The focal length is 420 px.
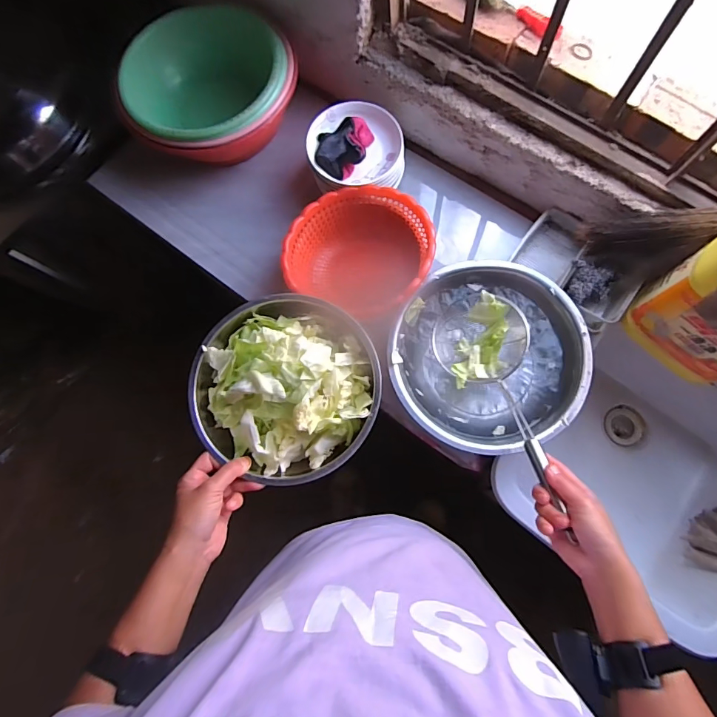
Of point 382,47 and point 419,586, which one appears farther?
point 382,47

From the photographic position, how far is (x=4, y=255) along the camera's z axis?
96.1 centimetres

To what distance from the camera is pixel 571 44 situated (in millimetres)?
698

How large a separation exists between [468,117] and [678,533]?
90.8 centimetres

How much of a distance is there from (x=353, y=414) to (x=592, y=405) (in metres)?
0.670

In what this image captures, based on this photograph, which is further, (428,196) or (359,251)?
(428,196)

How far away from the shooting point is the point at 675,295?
631 millimetres

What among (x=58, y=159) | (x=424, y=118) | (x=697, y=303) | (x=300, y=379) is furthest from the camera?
(x=58, y=159)

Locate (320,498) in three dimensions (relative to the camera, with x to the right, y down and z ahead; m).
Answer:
(-0.119, 0.440, 1.349)

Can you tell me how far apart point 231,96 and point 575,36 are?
0.695 m

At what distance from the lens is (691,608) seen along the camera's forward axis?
0.763 metres

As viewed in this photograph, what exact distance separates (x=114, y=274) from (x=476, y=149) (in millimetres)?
1479

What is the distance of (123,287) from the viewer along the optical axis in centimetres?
171.3

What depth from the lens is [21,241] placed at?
3.257 feet

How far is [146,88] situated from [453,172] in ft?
2.090

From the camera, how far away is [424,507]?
4.539ft

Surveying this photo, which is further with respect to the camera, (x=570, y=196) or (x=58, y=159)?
(x=58, y=159)

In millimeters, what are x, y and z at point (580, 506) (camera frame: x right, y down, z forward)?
(254, 168, 477)

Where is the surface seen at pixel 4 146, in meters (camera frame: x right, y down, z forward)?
(-0.850, -0.512, 1.031)

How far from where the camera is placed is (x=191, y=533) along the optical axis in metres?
0.448

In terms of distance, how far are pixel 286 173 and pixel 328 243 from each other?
0.219 metres

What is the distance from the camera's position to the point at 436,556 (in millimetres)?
422

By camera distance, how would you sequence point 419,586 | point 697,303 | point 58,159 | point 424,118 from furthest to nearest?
1. point 58,159
2. point 424,118
3. point 697,303
4. point 419,586
